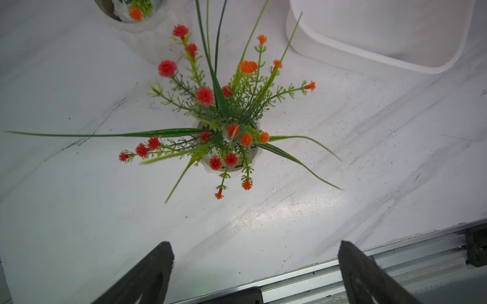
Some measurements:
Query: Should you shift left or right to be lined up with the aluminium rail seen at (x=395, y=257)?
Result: right
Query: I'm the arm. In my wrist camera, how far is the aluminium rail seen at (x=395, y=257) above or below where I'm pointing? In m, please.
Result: 0.223 down
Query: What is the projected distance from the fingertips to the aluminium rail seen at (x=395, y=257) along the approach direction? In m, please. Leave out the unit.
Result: 0.139
